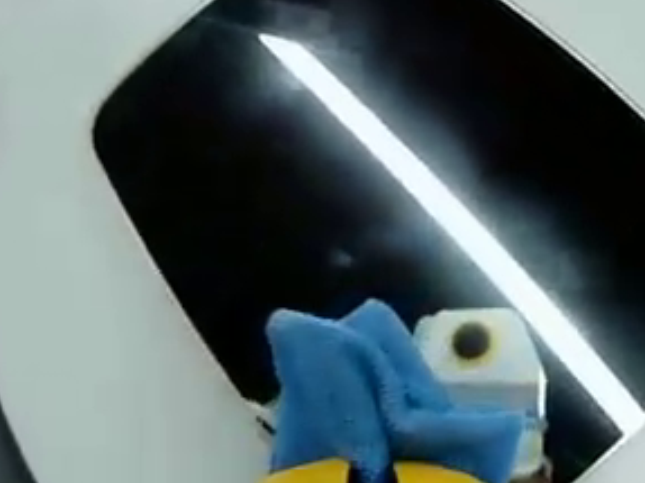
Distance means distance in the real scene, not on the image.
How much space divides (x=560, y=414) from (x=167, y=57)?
0.671 feet

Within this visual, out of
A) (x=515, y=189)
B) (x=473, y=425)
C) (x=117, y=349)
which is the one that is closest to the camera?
(x=473, y=425)

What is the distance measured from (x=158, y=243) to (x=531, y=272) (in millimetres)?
130

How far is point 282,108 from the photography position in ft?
0.55

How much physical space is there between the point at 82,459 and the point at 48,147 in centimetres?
15.3

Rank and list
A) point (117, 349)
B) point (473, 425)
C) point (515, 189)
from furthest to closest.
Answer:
point (117, 349) → point (515, 189) → point (473, 425)

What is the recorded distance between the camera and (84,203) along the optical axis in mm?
196

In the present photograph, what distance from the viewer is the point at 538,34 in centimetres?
14.2

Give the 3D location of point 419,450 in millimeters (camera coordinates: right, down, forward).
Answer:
(23, 51, 106)

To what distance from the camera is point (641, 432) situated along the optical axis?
0.366ft

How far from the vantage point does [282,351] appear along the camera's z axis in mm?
127

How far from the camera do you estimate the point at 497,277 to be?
0.13m

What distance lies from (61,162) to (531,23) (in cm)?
21.6

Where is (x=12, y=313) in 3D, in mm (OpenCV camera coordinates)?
(-157, 36, 200)

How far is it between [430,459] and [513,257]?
0.06m

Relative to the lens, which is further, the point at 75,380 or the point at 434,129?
the point at 75,380

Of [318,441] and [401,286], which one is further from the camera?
[401,286]

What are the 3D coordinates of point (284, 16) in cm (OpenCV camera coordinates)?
(-1.6, -9.1, 17.6)

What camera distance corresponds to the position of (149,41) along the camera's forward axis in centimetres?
20.6

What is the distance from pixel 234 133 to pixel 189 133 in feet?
0.07

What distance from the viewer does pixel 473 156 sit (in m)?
0.14

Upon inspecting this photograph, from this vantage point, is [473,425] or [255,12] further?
[255,12]

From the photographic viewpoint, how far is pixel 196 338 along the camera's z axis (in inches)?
6.24
